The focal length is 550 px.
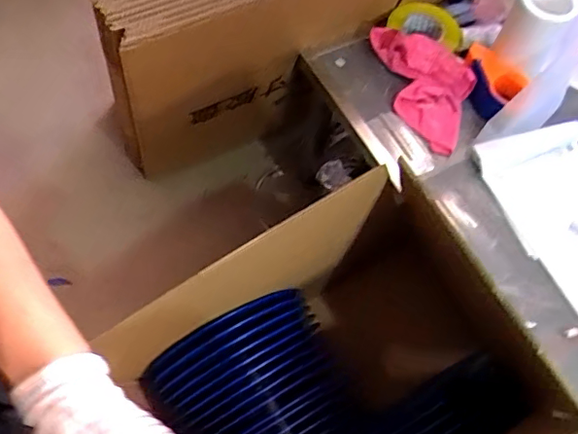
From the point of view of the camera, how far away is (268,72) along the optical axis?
3.550 feet

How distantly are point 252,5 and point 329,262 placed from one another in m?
0.428

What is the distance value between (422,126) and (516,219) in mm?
229

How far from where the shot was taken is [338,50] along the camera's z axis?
106.6 centimetres

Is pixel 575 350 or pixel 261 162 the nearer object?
pixel 575 350

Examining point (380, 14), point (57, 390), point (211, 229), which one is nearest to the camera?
point (57, 390)

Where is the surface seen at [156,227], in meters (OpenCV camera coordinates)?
(-0.364, 0.028, 1.511)

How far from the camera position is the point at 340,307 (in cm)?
107.4

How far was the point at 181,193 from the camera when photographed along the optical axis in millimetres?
1483

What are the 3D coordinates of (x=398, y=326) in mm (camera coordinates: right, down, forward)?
(203, 202, 1012)

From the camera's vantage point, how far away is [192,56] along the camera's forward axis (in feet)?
2.865

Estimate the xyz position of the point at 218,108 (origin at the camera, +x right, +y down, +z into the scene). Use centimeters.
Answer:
(-14.7, -22.4, 113.6)

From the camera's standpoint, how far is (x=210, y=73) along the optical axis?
3.066 ft

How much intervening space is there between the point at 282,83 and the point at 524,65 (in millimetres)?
470

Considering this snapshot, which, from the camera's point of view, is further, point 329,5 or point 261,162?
point 261,162

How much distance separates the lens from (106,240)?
4.991 ft

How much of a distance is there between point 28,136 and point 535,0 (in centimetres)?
137.2

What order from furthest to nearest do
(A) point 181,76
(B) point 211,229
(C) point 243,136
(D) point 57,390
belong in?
(B) point 211,229, (C) point 243,136, (A) point 181,76, (D) point 57,390

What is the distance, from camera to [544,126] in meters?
0.961

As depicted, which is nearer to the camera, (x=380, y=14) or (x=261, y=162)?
(x=380, y=14)

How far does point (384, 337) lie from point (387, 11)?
0.608m

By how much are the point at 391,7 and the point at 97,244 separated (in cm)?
99.2

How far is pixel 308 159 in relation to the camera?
130.3 cm
